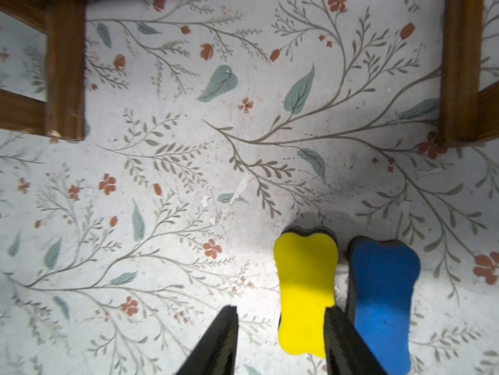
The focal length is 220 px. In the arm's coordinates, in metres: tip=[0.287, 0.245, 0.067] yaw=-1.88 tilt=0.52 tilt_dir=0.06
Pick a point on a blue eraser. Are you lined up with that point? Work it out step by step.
Blue eraser: pixel (382, 299)
Going straight down, the gripper lands at: (297, 281)
Gap right in the image ≈ 0.050 m
Gap up in the image ≈ -0.005 m
Image right, in the arm's axes = (cos(yaw), sin(yaw)) = (cos(-1.88), sin(-1.88)) = (-0.304, -0.953)
Image up, in the arm's axes = (-sin(yaw), cos(yaw)) = (0.953, -0.304)
Move = gap right × image right + gap up × image up = 0.050 × (-0.304, -0.953) + (-0.005) × (0.953, -0.304) = (-0.020, -0.046) m
Target = tip + move = (0.287, 0.245) + (-0.020, -0.046) = (0.267, 0.199) m
Length of the move = √((-0.020)² + (-0.046)²) = 0.050 m
Lined up (within 0.02 m)? 0.050 ≥ 0.02, so no
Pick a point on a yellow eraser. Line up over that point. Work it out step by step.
Yellow eraser: pixel (303, 288)
Going straight down, the gripper lands at: (297, 281)
Gap right in the image ≈ 0.004 m
Gap up in the image ≈ -0.003 m
Image right, in the arm's axes = (cos(yaw), sin(yaw)) = (cos(-1.88), sin(-1.88)) = (-0.304, -0.953)
Image up, in the arm's axes = (-sin(yaw), cos(yaw)) = (0.953, -0.304)
Move = gap right × image right + gap up × image up = 0.004 × (-0.304, -0.953) + (-0.003) × (0.953, -0.304) = (-0.004, -0.003) m
Target = tip + move = (0.287, 0.245) + (-0.004, -0.003) = (0.283, 0.242) m
Length of the move = √((-0.004)² + (-0.003)²) = 0.005 m
Lined up already (within 0.02 m)? 0.005 < 0.02, so yes
